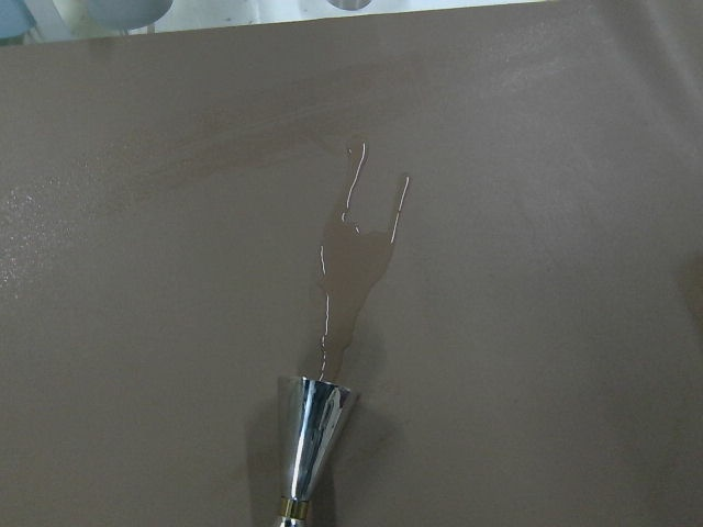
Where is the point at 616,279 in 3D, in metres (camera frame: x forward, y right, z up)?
(0.343, 0.178, -0.009)

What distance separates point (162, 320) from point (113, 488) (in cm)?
9.7

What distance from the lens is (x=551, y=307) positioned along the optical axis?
333 millimetres

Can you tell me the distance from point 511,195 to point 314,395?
0.201m

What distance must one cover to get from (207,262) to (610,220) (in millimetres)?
278

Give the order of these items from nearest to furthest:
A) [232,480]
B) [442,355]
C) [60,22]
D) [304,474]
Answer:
[304,474], [232,480], [442,355], [60,22]

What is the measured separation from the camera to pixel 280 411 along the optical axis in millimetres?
296

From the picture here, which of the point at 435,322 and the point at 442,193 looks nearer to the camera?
the point at 435,322

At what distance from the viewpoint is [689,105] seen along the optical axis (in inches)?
15.76

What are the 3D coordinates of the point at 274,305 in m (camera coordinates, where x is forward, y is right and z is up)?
(0.323, -0.049, -0.025)

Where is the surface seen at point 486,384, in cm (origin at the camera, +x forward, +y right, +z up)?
(31.3, 8.2, -7.2)

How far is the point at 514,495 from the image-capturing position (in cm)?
29.0

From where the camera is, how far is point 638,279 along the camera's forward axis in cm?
34.4

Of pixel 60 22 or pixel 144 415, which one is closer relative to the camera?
pixel 144 415

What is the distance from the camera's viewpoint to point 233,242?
13.30 inches

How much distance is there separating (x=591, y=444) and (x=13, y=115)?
1.456ft

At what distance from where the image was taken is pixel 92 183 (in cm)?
34.8

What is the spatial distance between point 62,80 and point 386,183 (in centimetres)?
25.2

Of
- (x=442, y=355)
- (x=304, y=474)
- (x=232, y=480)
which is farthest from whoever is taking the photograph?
(x=442, y=355)

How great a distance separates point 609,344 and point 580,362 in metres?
0.024

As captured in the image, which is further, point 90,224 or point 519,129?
point 519,129

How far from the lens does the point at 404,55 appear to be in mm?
403

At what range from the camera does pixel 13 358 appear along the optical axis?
303 mm
